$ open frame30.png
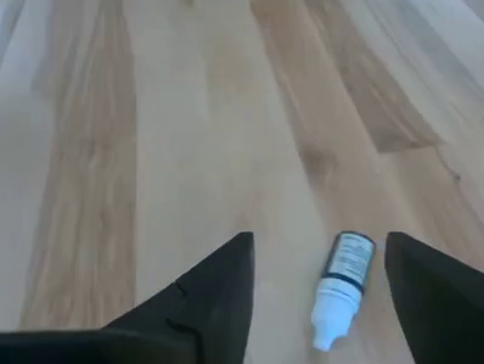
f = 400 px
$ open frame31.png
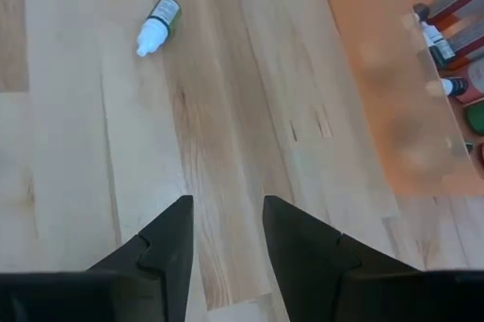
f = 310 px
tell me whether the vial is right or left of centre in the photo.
Left

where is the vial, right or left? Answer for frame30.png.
Right

